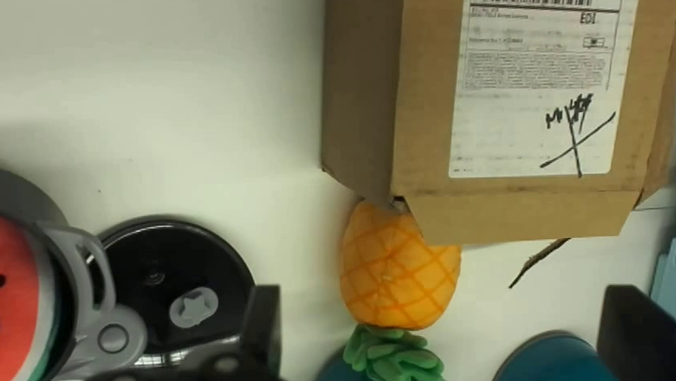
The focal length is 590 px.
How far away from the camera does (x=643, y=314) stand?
0.139 m

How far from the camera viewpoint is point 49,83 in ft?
1.071

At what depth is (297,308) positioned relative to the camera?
1.397 feet

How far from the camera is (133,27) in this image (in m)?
0.336

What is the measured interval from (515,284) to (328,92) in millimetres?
249

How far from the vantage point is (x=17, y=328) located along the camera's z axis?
27.1 cm

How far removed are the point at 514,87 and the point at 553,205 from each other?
0.236ft

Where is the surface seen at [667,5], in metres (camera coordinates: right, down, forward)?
(0.174, -0.097, 0.327)

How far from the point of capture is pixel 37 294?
0.284 m

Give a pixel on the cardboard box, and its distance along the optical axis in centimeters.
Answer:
(362,60), 32.9 centimeters

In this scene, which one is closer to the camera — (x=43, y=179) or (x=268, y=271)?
(x=43, y=179)

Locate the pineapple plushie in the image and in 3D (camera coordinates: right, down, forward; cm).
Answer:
(401,275), at (3.9, 5.2, 36.2)

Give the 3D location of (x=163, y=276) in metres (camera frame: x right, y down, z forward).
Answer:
(-0.109, 0.054, 0.364)

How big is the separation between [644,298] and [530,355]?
41.0 cm

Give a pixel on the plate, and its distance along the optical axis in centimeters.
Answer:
(150, 250), 36.1 centimeters

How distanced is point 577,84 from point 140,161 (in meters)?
0.251

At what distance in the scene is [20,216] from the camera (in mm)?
265

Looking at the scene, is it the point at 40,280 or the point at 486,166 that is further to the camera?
the point at 486,166

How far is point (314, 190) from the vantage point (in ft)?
1.333

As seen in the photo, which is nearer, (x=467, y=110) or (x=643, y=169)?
(x=467, y=110)
